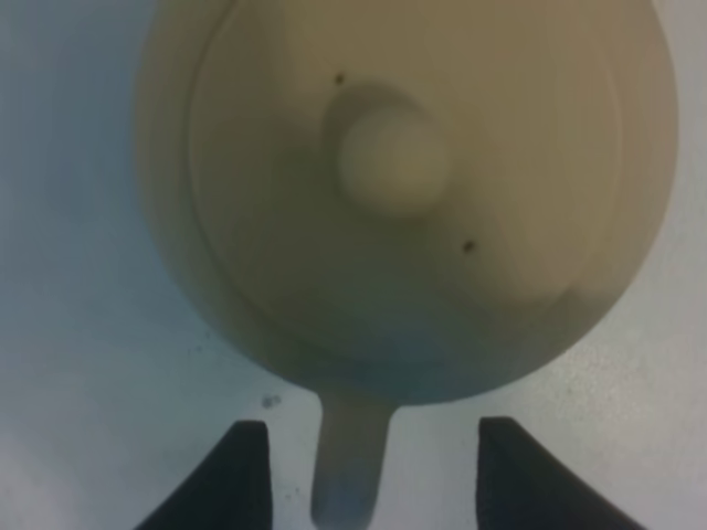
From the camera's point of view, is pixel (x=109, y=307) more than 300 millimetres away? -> No
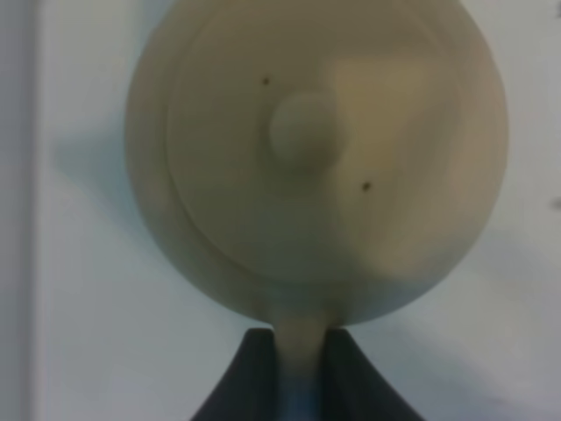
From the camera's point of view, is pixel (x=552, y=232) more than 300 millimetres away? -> No
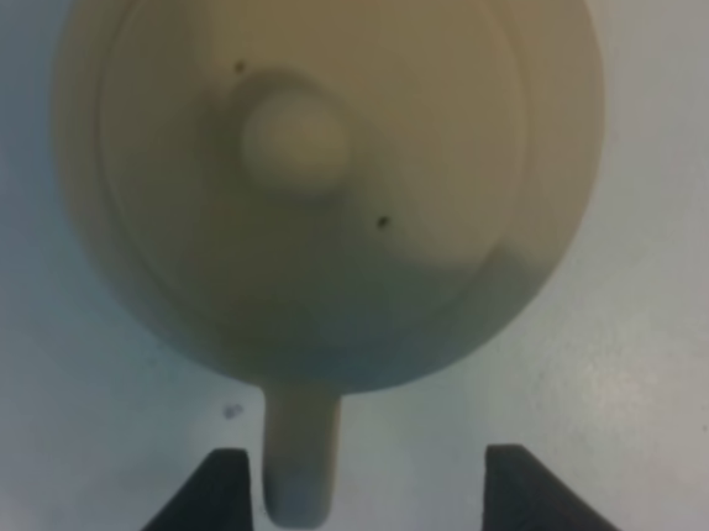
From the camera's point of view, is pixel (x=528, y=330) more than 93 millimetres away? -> Yes
